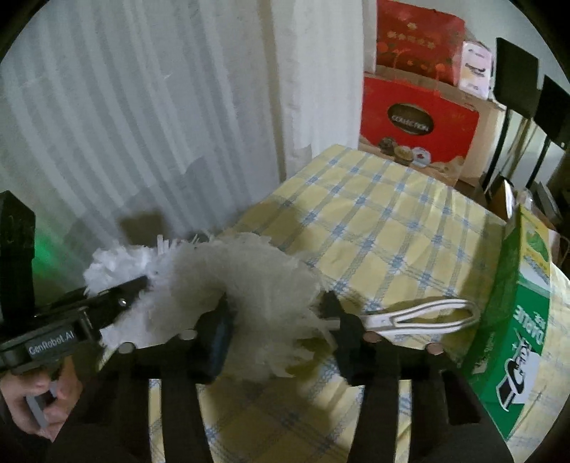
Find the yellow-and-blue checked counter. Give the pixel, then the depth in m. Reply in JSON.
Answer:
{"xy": [392, 199], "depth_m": 0.176}

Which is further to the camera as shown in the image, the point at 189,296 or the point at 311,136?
the point at 311,136

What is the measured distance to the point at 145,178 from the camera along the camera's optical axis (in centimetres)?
26.1

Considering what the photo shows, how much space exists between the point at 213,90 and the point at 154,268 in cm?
23.4

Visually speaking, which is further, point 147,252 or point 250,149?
point 250,149

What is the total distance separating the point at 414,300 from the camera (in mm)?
118

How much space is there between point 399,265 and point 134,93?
13.00 inches

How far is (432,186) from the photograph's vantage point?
0.182 m

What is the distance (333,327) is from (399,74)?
54.1 cm

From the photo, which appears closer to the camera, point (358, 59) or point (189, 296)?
point (189, 296)

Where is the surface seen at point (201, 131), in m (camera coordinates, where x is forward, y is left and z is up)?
(0.276, 0.112, 0.151)

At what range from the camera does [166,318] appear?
0.356ft

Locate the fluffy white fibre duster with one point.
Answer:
(249, 281)

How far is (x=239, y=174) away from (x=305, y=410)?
327 mm

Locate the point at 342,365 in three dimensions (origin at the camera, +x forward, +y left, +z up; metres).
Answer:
(0.067, -0.023, -0.047)

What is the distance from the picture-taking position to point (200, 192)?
34.6 centimetres

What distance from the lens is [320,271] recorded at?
14.1 cm

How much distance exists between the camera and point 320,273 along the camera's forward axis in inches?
5.51

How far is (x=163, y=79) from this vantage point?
0.198 meters
